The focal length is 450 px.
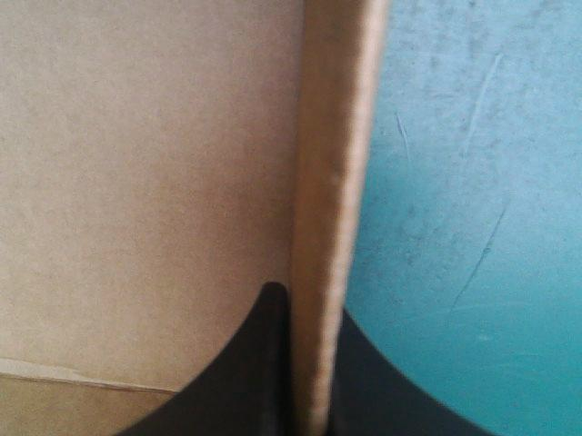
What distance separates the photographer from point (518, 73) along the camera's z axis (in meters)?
0.144

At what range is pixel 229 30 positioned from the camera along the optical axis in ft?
0.471

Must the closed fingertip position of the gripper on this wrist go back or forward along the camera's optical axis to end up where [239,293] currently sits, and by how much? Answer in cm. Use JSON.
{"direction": "forward", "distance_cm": 4.7}

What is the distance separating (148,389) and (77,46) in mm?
131

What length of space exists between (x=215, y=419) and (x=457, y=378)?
14.1 centimetres

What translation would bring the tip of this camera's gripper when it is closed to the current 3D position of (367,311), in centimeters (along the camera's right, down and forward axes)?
(2.8, 1.1, 4.8)

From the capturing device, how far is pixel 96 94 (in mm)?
151

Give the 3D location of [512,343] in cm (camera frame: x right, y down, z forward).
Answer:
(8.3, 5.5, 17.0)

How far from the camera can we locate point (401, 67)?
0.146 meters

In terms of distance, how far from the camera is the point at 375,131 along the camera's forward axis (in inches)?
5.99

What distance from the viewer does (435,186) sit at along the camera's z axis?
0.156 metres

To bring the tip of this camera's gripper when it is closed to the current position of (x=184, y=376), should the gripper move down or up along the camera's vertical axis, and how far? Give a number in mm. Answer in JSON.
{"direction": "down", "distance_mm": 39}

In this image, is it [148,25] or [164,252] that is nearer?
[148,25]

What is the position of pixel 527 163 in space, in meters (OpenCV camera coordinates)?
(0.080, -0.011, 0.152)

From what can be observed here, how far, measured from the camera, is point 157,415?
65mm

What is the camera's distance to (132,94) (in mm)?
151

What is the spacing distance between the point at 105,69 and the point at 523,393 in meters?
0.194

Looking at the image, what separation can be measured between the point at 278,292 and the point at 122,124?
0.084 m

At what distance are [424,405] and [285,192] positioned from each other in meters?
0.098

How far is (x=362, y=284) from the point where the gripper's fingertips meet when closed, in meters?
0.052

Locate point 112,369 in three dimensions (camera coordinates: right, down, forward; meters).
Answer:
(-0.071, 0.069, 0.180)

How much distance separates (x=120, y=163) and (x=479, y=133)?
12.3cm

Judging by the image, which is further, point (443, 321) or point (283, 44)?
point (443, 321)

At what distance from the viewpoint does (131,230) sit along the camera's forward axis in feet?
0.538

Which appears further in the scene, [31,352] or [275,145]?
[31,352]
